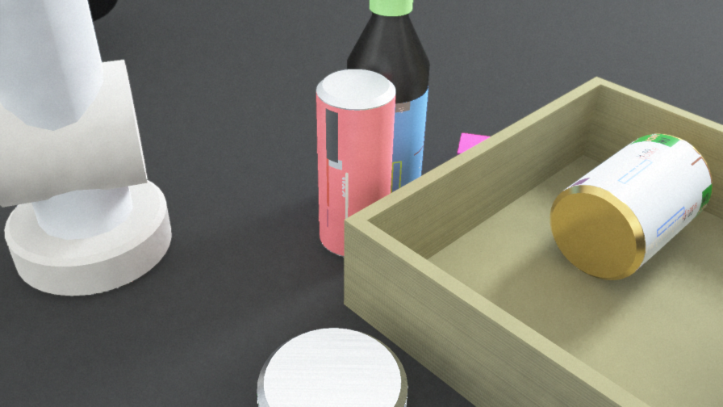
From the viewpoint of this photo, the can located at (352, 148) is 18.4 in away.
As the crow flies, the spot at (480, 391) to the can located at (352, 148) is 6.9 in.
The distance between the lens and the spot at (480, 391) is 16.3 in.
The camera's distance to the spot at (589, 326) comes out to 18.7 in.
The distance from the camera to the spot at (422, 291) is 16.4 in.
